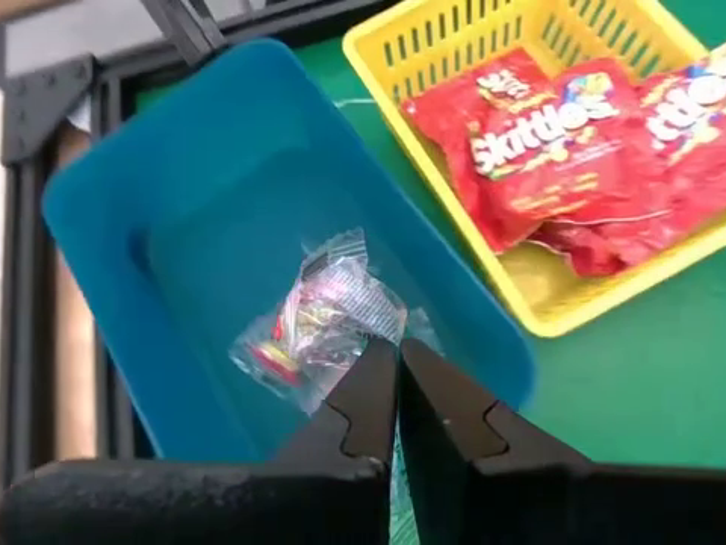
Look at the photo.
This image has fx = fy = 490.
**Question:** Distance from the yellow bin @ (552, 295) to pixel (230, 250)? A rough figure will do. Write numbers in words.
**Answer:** one hundred sixty-two millimetres

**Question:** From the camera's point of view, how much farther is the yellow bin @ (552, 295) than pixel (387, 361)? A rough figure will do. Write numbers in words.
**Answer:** one hundred thirty-seven millimetres

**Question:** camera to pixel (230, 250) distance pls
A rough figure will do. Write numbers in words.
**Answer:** two hundred sixty millimetres

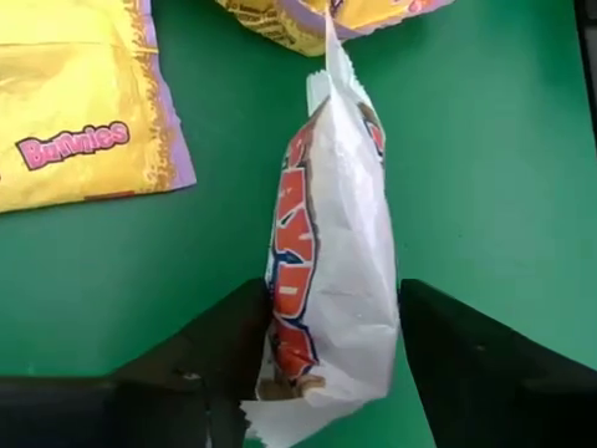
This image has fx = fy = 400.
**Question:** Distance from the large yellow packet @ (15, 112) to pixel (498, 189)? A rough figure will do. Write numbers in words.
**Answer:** one hundred thirty-seven millimetres

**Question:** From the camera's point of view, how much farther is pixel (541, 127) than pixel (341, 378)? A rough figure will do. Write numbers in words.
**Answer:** sixty millimetres

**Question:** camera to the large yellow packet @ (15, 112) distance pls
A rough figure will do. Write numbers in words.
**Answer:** eighty-six millimetres

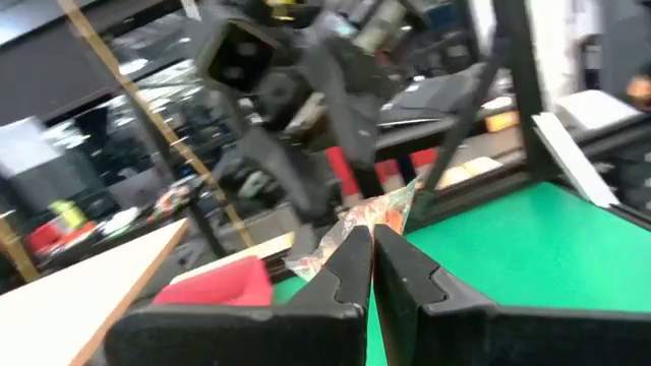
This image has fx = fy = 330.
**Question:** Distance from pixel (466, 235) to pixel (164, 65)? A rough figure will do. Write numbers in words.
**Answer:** three thousand one hundred sixty-one millimetres

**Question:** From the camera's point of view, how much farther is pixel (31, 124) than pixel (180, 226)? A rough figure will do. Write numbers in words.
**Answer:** one thousand seven hundred seven millimetres

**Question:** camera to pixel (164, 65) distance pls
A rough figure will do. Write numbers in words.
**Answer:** two thousand nine hundred eight millimetres

